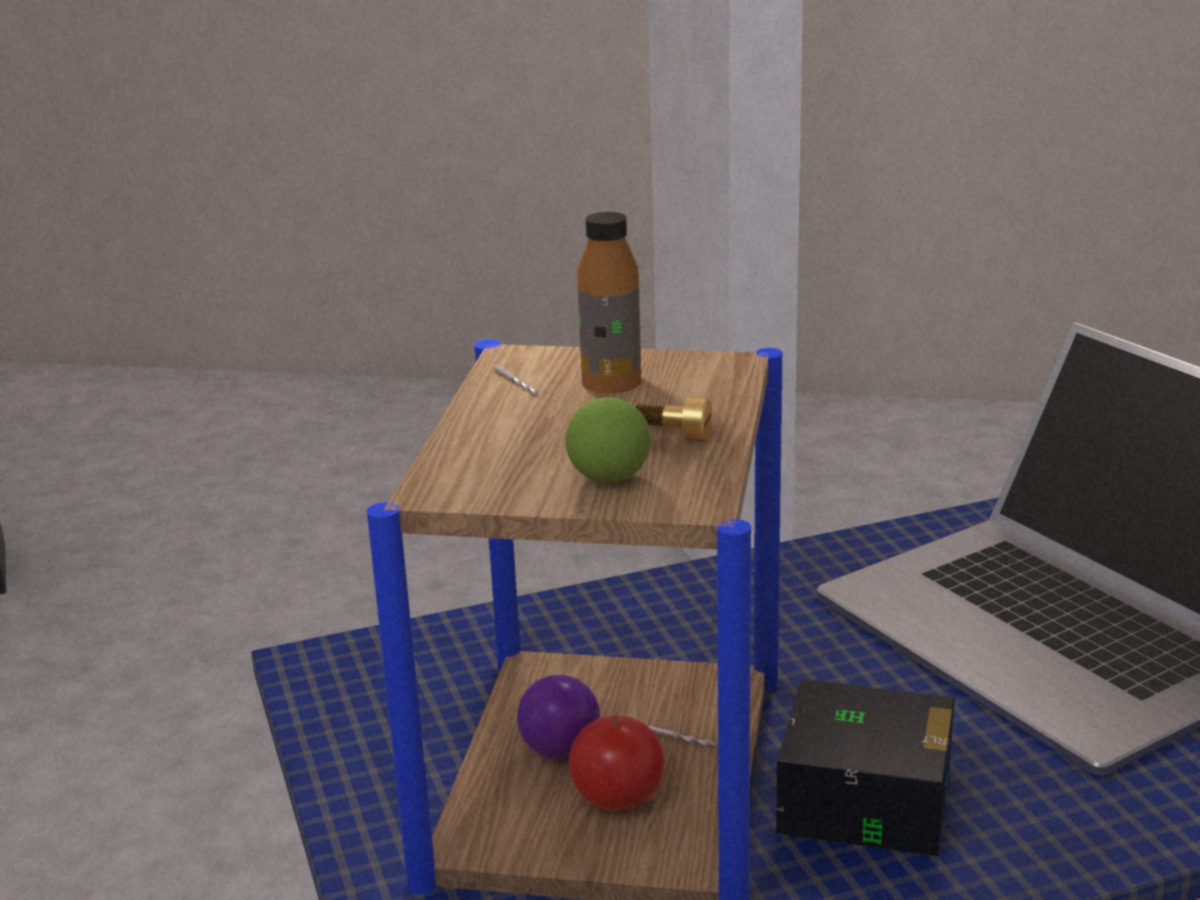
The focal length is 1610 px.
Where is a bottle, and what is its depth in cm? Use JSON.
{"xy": [609, 307], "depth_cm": 117.6}
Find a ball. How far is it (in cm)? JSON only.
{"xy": [555, 714], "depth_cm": 124.4}
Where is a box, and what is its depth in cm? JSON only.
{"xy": [865, 766], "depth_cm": 117.5}
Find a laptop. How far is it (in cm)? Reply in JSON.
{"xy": [1070, 566], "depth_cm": 154.1}
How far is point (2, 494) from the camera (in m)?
3.589
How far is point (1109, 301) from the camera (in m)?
3.716
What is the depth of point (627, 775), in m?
1.183
